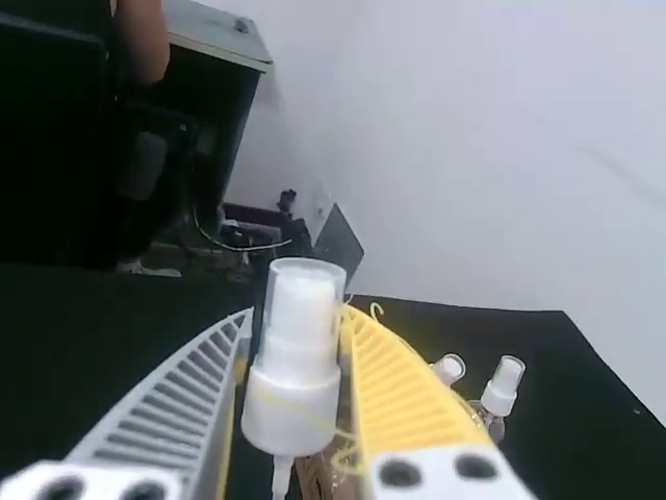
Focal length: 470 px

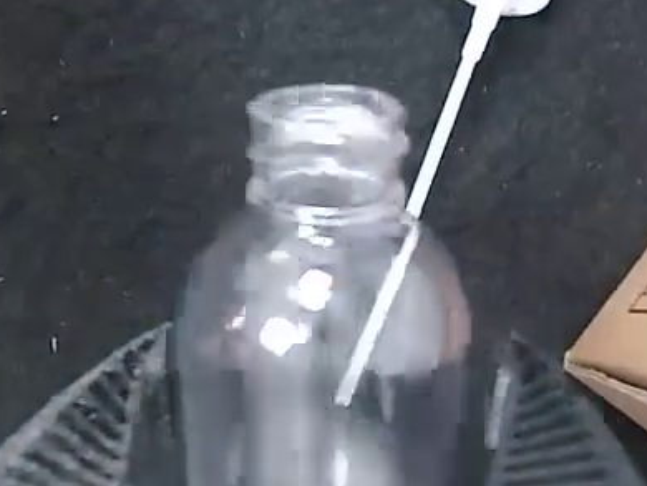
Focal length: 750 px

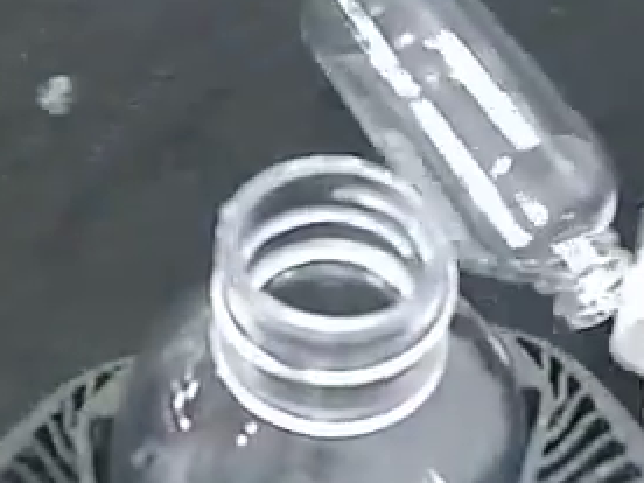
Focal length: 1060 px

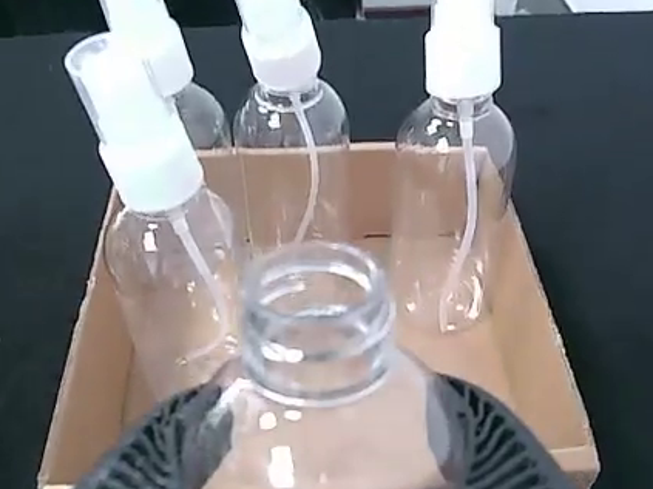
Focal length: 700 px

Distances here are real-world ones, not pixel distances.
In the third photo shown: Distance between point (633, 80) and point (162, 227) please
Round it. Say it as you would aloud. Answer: Thirteen centimetres
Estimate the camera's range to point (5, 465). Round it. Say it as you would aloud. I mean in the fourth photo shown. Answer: Twenty-five centimetres
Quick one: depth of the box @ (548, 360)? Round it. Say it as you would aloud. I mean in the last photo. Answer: Twenty-two centimetres
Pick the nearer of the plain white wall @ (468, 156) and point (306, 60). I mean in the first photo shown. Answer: The plain white wall @ (468, 156)
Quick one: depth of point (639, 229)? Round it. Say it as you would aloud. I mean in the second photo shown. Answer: Eighteen centimetres
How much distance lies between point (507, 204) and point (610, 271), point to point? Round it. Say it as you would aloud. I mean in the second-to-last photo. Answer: Three centimetres
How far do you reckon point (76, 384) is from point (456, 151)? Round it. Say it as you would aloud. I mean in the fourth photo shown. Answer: Fourteen centimetres
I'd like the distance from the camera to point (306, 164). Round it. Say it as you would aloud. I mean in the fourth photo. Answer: Twenty-five centimetres
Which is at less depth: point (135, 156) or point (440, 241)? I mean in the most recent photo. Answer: Point (135, 156)
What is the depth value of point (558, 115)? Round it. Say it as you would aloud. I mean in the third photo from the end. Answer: Eighteen centimetres
